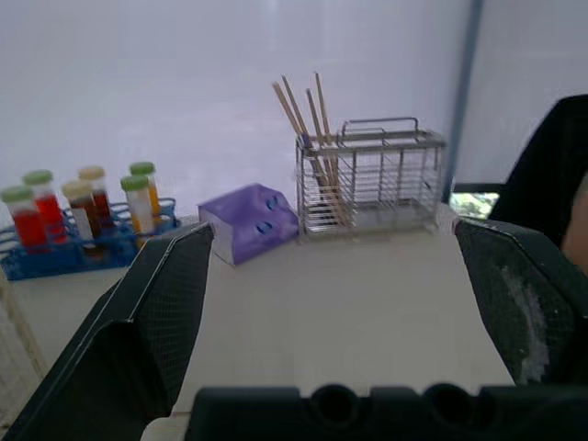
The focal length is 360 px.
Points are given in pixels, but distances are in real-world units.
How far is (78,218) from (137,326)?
519 millimetres

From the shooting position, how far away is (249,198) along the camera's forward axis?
55.1 centimetres

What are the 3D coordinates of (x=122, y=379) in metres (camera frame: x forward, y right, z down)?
(0.063, -0.030, 0.028)

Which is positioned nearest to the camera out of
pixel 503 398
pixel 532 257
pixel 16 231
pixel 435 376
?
pixel 503 398

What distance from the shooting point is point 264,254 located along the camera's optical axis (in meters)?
0.557

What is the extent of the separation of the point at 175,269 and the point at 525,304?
0.235ft

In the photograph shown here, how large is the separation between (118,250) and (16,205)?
0.144 m

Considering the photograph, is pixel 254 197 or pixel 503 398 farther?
pixel 254 197

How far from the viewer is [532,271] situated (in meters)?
0.068

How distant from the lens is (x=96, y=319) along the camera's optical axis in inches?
2.40

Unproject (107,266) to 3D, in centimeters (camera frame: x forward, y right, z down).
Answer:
(54.0, -28.1, 7.0)

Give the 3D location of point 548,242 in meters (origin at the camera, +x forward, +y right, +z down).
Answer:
(0.075, 0.054, 0.005)

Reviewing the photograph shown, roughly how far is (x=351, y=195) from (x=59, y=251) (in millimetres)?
442

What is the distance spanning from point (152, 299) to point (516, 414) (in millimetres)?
60

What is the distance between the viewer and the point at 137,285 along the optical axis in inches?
2.63

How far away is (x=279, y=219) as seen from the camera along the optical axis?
564mm

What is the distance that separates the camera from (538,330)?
67mm

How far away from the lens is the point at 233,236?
50.5 cm

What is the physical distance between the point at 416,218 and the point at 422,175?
0.235 ft

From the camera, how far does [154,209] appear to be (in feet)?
1.829

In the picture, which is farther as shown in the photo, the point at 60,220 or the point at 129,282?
the point at 60,220

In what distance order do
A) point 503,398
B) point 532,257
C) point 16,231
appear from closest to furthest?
point 503,398, point 532,257, point 16,231

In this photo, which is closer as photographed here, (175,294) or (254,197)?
(175,294)
